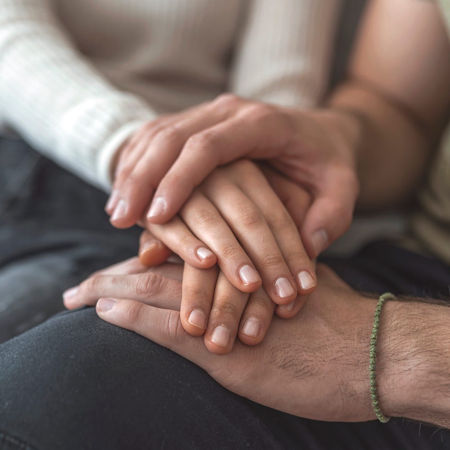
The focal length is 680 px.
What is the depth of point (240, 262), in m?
0.37
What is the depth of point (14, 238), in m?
0.51
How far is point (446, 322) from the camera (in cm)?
36.4
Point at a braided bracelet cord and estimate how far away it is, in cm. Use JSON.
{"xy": [374, 355], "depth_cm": 36.0}
